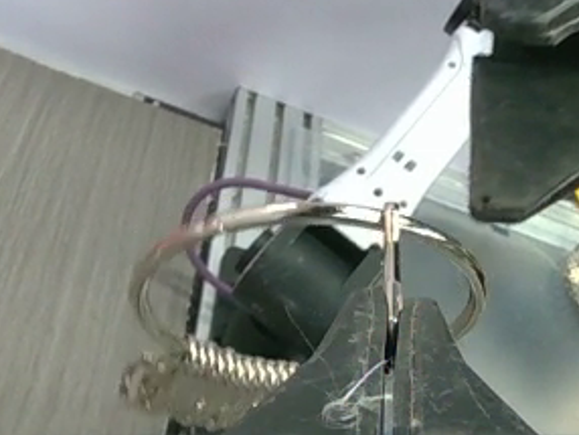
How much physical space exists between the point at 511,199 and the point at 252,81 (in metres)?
0.628

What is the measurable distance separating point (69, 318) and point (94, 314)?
0.66 inches

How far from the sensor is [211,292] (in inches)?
24.03

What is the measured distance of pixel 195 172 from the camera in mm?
695

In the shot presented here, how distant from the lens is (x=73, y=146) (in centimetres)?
66.0

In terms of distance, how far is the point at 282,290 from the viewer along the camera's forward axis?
473 mm

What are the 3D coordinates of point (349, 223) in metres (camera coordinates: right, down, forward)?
(0.036, 0.004, 0.472)

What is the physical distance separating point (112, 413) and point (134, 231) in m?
0.155

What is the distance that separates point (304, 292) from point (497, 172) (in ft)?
0.965

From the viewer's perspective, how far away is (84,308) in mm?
563

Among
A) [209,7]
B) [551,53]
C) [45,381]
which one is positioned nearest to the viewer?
[551,53]

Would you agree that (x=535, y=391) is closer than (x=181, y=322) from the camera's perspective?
No

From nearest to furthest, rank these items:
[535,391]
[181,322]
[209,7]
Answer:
1. [181,322]
2. [535,391]
3. [209,7]

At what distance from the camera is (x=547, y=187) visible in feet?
0.590

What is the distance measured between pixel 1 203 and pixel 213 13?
0.262 m

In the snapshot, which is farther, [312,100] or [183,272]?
[312,100]

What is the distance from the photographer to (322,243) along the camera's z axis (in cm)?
48.6

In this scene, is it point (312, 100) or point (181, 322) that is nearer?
point (181, 322)

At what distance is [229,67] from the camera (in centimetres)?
77.6

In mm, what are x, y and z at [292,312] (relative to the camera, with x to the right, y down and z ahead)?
(3, 56, 473)

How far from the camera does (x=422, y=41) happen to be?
0.744 meters

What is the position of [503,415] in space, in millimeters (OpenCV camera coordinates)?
(24, 22, 86)

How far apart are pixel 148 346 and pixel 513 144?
0.414 m
